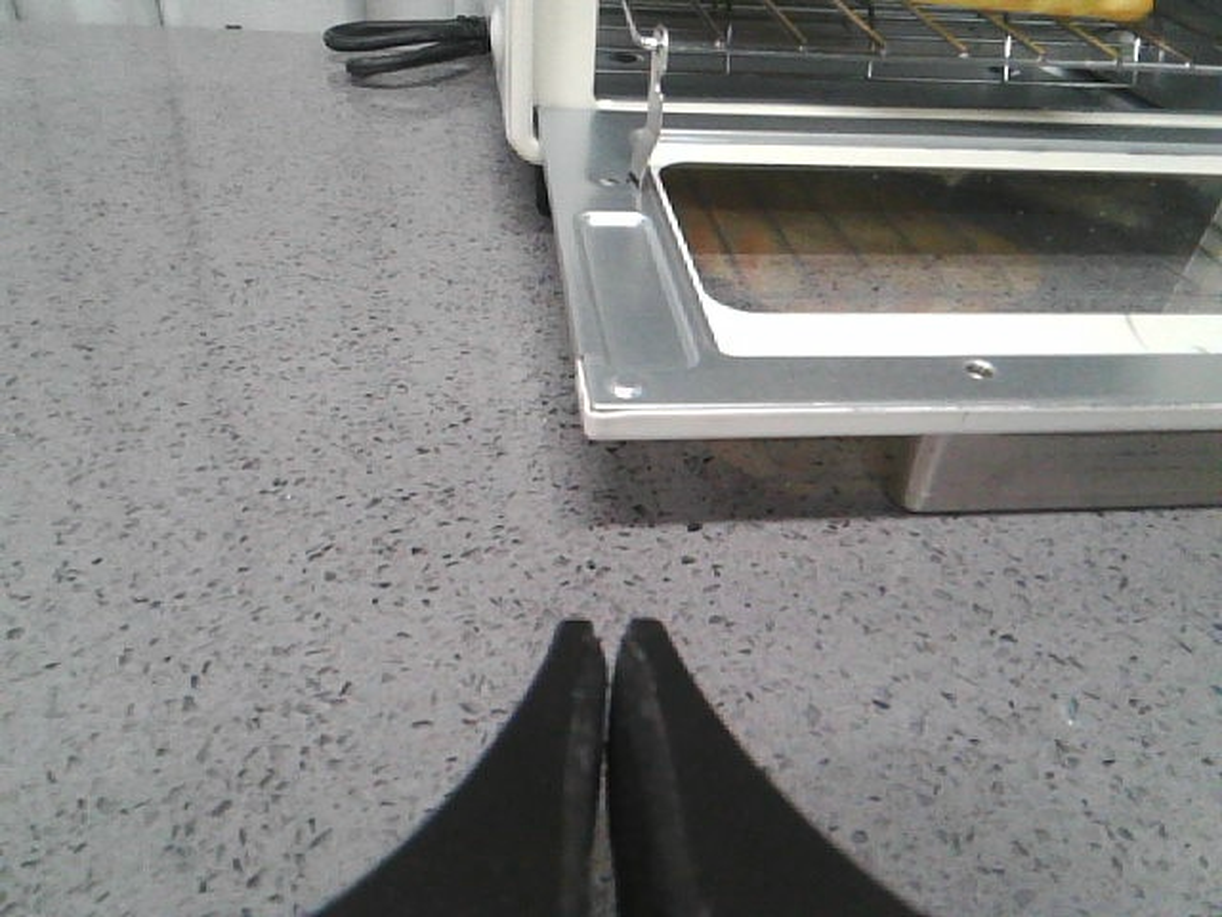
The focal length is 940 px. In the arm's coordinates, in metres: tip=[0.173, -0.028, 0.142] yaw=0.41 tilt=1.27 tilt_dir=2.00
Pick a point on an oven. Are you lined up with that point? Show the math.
Oven: at (898, 297)
Spot straight below the gripper: (617, 863)
Offset right in the picture ≈ 0.090 m
Offset up in the picture ≈ 0.189 m
Picture right, in the arm's axes = (cos(yaw), sin(yaw)) = (cos(0.41), sin(0.41)) = (0.917, 0.399)
Picture up, in the arm's axes = (-sin(yaw), cos(yaw)) = (-0.399, 0.917)
Move = offset right × picture right + offset up × picture up = 0.090 × (0.917, 0.399) + 0.189 × (-0.399, 0.917) = (0.007, 0.209) m
Goal = tip + move = (0.173, -0.028) + (0.007, 0.209) = (0.180, 0.181) m
Distance to move = √(0.007² + 0.209²) = 0.209 m
Lined up (within 0.02 m)? 0.209 ≥ 0.02, so no
